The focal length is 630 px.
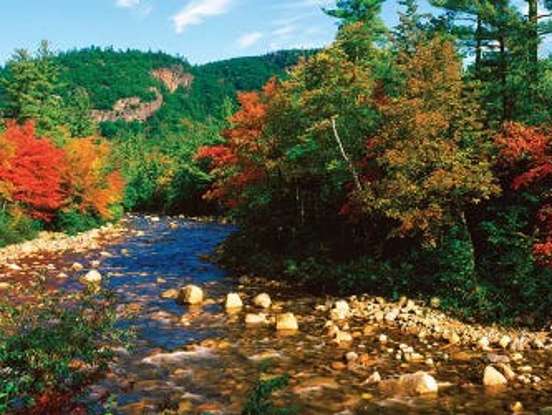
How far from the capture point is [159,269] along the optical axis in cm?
2918

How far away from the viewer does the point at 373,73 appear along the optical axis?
27.0 m

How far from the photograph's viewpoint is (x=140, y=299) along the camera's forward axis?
74.0 ft

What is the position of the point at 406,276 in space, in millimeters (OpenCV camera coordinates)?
(4459, 2328, 21191)

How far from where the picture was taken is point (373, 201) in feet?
64.3

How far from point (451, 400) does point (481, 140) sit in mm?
9866

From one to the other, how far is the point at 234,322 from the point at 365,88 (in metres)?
9.73

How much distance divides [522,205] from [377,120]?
18.7 ft

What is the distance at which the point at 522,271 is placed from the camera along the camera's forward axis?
723 inches

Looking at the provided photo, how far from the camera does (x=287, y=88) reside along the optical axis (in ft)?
88.9

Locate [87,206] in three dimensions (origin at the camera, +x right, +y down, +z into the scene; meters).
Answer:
(-12.99, -0.06, 45.09)

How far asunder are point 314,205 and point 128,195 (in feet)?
138

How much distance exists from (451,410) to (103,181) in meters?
37.4

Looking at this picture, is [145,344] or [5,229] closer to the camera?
[145,344]

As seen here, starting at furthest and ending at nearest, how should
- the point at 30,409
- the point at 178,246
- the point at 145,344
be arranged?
1. the point at 178,246
2. the point at 145,344
3. the point at 30,409

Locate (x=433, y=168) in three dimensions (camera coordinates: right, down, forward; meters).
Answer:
(4.80, -1.18, 18.92)

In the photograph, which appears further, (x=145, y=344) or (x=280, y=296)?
(x=280, y=296)

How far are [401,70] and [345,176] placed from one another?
161 inches

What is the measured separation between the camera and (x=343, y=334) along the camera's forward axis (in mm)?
17157

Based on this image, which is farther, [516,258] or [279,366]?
[516,258]

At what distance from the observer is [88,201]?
4360 cm

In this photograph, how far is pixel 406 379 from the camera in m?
13.3

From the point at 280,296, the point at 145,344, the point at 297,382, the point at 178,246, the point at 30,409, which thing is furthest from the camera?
the point at 178,246
